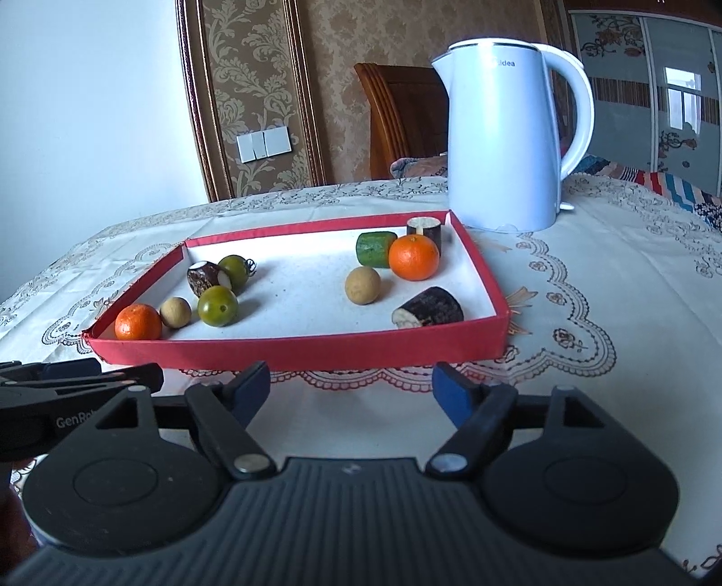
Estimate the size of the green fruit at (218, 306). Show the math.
Actual size ≈ 3.5 cm
Endpoints: (218, 285), (218, 327)
Size in pixels = 327 - 285 = 42 px
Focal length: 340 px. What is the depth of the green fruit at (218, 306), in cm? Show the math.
Distance = focal length × actual size / size in pixels = 340 × 3.5 / 42 = 28.3 cm
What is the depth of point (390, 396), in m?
0.186
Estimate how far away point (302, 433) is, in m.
0.169
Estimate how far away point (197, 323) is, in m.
0.279
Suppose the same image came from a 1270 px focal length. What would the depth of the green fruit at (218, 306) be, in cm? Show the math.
Distance = focal length × actual size / size in pixels = 1270 × 3.5 / 42 = 105.8 cm
